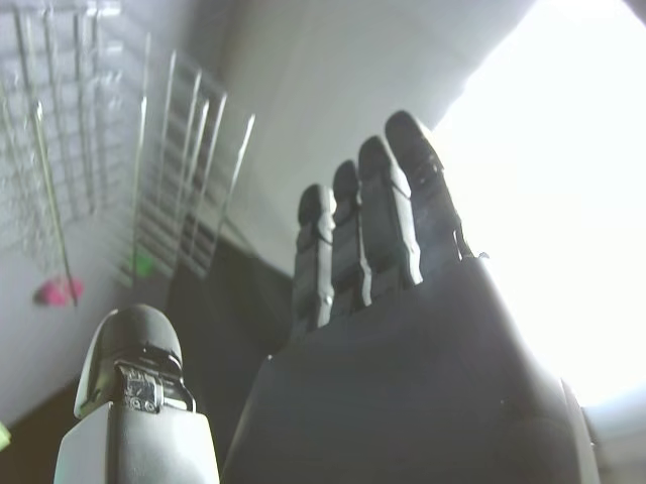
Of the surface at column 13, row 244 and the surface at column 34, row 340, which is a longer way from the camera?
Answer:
the surface at column 34, row 340
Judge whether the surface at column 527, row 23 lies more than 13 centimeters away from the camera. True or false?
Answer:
true
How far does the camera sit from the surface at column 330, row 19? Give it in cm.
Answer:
32.9 centimeters
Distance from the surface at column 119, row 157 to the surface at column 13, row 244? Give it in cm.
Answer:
13.3 centimeters
